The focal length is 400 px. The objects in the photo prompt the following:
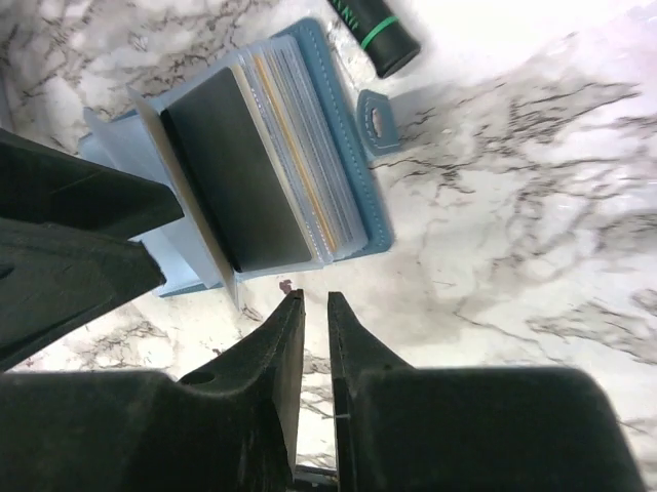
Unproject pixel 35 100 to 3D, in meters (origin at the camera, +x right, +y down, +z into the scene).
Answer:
(-0.171, -0.086, 0.230)

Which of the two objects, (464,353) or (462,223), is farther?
(464,353)

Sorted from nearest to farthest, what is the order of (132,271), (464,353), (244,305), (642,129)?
(132,271) < (642,129) < (464,353) < (244,305)

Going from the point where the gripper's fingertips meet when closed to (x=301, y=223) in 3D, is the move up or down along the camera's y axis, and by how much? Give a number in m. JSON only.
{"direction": "up", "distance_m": 0.030}

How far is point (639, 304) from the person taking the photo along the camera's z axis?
6.36 inches

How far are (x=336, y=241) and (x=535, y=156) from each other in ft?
0.28

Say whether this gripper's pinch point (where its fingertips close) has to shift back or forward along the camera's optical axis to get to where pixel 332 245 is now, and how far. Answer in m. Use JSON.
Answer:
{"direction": "forward", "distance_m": 0.030}

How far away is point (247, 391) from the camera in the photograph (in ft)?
0.20

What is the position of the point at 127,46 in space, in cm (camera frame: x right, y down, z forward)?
(-10.0, -10.0, 19.5)

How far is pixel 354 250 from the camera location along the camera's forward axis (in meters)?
0.18

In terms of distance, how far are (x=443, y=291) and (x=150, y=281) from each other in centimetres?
12.8

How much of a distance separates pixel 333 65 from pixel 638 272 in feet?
0.48

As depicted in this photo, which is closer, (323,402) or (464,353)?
(464,353)

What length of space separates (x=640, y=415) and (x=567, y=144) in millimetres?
130

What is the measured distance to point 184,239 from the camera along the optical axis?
208 millimetres

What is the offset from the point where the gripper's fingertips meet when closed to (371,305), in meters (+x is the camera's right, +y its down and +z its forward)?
(0.026, 0.010, 0.057)

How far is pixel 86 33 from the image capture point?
0.656 ft

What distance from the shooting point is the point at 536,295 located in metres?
0.17

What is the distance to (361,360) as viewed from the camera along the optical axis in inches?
3.34

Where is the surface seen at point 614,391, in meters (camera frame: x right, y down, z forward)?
(0.128, 0.064, 0.180)

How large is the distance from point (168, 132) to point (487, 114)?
139 millimetres

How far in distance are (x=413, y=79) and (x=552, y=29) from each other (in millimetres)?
49

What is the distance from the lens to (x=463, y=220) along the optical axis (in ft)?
0.57

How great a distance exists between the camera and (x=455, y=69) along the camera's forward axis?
0.15m

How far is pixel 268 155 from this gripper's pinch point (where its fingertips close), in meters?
0.06

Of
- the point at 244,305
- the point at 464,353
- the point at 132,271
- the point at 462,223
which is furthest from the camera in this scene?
the point at 244,305

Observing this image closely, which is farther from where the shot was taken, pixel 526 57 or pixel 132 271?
pixel 526 57
